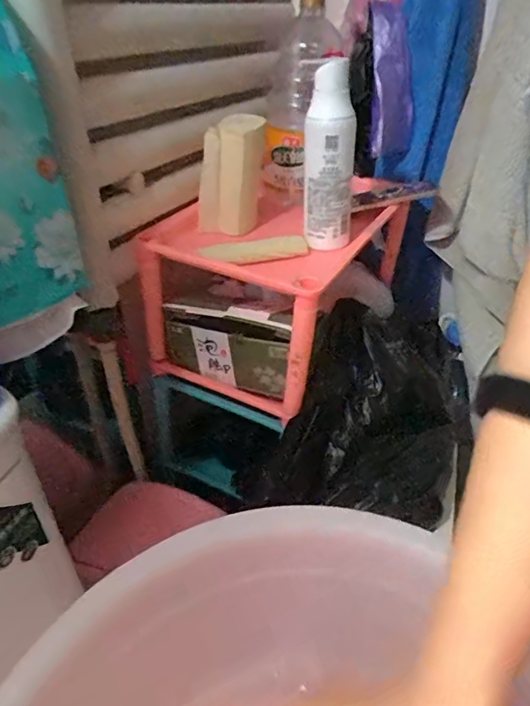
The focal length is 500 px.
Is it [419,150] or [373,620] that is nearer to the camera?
[373,620]

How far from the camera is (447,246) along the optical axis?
0.895 m

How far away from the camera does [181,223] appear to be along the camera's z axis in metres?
0.713

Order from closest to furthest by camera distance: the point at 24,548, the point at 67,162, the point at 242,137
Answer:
the point at 24,548 → the point at 67,162 → the point at 242,137

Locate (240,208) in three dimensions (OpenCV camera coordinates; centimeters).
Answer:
(-3.5, -20.9, 71.7)

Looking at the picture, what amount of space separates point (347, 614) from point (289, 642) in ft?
0.193

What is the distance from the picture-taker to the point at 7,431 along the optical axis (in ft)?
1.236

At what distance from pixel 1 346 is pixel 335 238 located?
43.5 centimetres

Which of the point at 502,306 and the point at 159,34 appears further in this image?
the point at 502,306

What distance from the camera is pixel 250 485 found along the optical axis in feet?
2.782

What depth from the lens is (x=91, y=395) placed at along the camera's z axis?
72.8 centimetres

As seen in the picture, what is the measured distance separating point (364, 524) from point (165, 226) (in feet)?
1.565

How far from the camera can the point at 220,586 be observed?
0.430 meters

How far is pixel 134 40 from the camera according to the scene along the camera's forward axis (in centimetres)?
66.2

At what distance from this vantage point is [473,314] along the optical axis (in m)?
0.944

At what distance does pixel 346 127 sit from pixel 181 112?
9.51 inches

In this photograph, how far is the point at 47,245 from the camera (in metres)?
0.470

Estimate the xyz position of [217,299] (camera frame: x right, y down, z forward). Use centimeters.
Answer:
(-7.1, -7.9, 73.5)

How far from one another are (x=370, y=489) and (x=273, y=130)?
1.770 ft

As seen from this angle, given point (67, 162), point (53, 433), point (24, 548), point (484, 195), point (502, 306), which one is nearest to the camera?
point (24, 548)

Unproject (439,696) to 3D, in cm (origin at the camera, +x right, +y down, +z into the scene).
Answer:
(8.4, 16.6, 24.0)

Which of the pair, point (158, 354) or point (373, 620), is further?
point (158, 354)

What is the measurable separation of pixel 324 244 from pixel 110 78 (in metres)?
0.338
